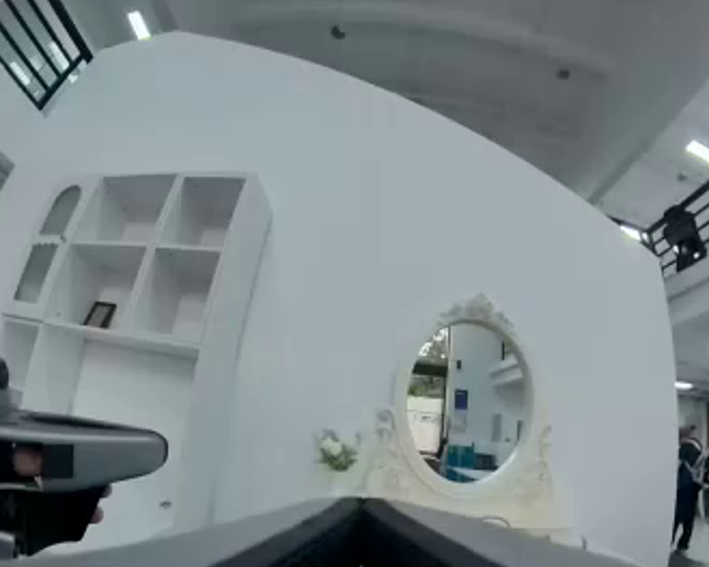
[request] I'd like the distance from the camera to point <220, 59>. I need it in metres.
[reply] approximately 1.870 metres
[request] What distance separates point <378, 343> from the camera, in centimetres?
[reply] approximately 114.2 centimetres
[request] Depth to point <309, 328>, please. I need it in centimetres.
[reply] approximately 117.1 centimetres
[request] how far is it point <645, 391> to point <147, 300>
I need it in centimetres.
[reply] approximately 201.0 centimetres
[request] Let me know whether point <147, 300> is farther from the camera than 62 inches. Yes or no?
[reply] no
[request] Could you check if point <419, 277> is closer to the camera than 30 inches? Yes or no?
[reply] no
